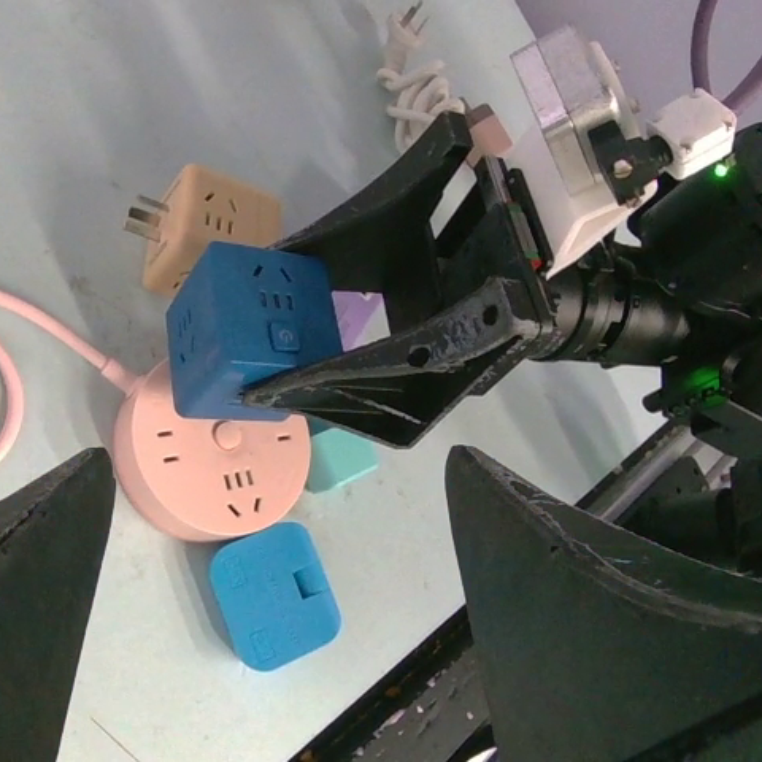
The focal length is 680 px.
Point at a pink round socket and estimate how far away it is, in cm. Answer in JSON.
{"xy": [211, 475], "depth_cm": 33.6}
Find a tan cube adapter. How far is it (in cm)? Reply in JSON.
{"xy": [211, 207], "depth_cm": 35.2}
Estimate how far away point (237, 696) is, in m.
0.34
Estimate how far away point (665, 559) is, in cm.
8.5
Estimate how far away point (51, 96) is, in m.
0.39
